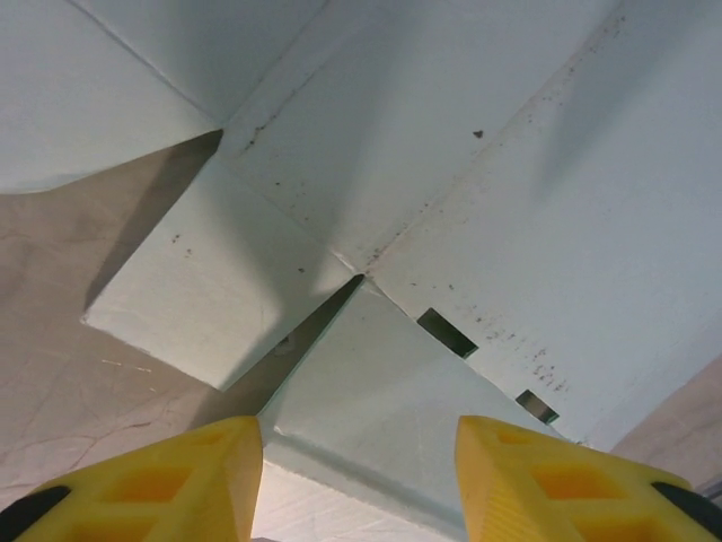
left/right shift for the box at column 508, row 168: 3.6 centimeters right.
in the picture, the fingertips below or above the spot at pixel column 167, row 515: Above.
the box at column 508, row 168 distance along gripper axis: 3.7 centimeters.
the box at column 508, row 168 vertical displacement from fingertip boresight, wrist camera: 4.8 centimeters up.
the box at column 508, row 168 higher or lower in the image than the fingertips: Higher.
